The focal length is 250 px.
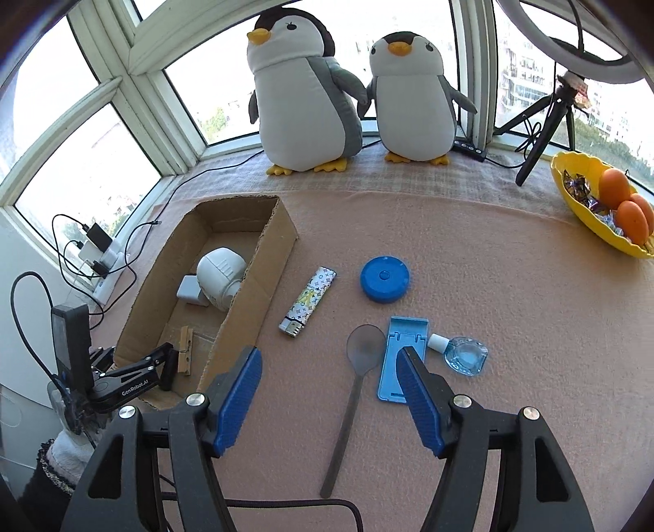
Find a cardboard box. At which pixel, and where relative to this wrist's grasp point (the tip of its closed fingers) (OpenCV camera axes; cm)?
[262, 262], offset (-6.7, -5.8, 11.5)

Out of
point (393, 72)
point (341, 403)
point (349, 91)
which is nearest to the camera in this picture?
point (341, 403)

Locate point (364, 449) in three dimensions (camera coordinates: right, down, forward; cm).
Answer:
(3.1, 13.8, 17.9)

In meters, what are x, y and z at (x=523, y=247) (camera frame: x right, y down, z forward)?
(0.230, -0.044, 0.231)

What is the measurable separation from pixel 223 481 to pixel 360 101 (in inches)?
19.84

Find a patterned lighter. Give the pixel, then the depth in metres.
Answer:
(307, 303), 0.254 metres

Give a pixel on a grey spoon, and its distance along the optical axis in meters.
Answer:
(355, 388), 0.204 meters

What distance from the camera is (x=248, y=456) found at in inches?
7.63

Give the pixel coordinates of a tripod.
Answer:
(544,135)

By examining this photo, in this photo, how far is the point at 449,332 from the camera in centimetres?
21.3

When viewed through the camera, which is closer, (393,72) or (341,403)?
(341,403)

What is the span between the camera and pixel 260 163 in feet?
1.538

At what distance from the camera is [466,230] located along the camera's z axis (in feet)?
0.863

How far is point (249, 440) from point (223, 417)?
17.9cm

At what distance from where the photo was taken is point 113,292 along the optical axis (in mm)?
397

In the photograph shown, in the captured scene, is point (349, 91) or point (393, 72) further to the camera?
point (349, 91)

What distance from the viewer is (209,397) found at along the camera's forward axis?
0.075 metres

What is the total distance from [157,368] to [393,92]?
0.489 meters

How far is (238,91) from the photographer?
422 mm

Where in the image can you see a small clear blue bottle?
[462, 353]

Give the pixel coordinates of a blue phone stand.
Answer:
(390, 375)

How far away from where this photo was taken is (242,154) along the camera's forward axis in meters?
0.522
